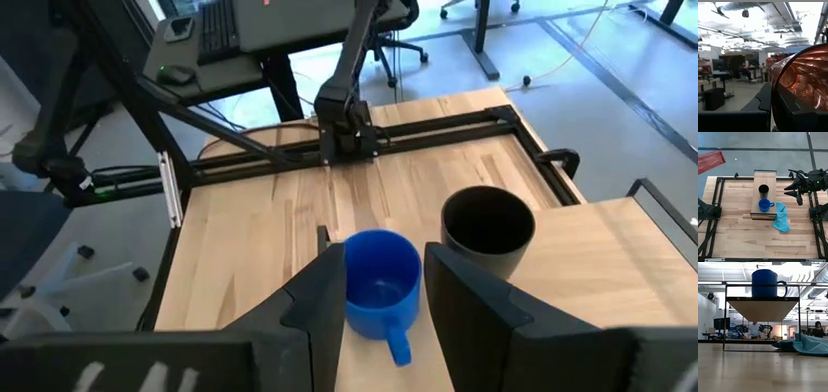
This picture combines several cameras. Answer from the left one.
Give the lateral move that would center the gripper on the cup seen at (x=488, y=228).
Something like 11.7 centimetres right.
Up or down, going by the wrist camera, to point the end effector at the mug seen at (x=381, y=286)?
In the picture, down.
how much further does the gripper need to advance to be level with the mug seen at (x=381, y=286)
24.4 centimetres more.
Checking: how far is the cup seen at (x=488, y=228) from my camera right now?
34.3 centimetres, roughly.
